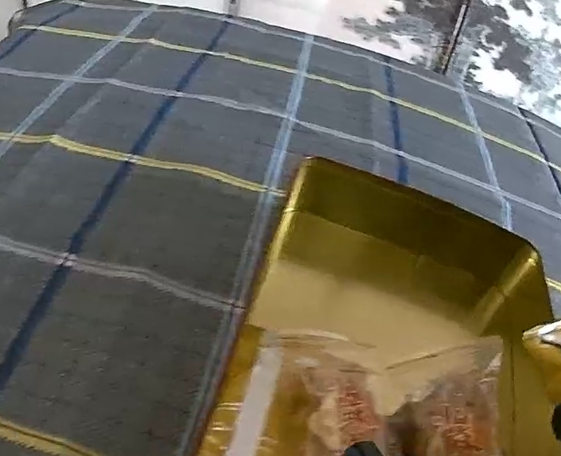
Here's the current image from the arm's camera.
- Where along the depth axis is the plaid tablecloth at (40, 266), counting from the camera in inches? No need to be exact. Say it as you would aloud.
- ten inches
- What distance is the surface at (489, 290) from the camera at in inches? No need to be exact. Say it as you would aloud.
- thirteen inches
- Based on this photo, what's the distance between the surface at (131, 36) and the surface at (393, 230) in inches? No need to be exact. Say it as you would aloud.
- fifteen inches
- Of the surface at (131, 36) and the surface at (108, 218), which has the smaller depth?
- the surface at (108, 218)
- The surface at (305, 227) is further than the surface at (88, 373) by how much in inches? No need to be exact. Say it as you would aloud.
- four inches
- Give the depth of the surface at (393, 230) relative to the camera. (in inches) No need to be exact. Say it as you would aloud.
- thirteen inches
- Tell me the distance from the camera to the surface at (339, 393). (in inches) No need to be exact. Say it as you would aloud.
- eight inches
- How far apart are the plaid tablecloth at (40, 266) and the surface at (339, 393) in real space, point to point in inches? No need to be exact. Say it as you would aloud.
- seven inches
